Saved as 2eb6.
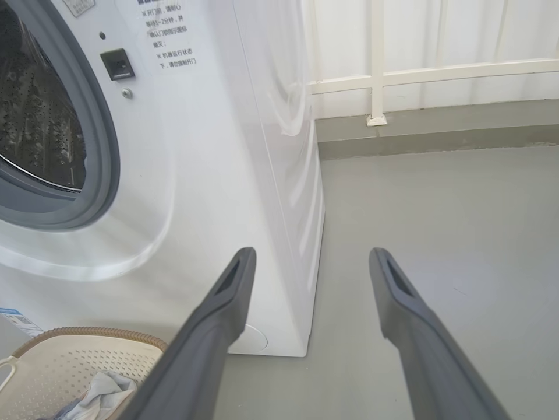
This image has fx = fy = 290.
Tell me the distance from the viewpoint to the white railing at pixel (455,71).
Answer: 85.1 cm.
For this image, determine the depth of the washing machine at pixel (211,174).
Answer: 25.7 cm.
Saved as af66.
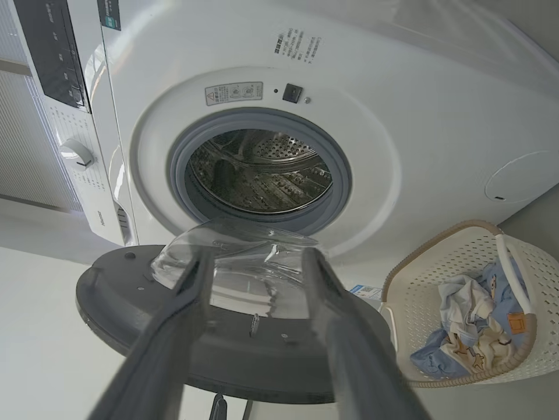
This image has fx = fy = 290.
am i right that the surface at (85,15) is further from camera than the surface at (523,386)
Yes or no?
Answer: No.
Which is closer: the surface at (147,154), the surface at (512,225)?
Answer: The surface at (147,154).
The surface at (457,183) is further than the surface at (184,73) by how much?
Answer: 12.4 cm.
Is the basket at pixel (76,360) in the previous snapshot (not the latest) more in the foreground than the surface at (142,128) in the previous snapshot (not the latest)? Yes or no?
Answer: No.
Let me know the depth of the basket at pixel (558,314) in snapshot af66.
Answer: 37.2 cm.
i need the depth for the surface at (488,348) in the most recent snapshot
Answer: 47.3 cm.
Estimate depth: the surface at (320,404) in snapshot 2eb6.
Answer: 40.5 cm.
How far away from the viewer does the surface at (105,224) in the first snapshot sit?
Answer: 35.6 cm.
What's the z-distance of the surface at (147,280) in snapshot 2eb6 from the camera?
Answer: 37.9 cm.
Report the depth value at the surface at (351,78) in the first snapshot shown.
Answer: 92.7 cm.
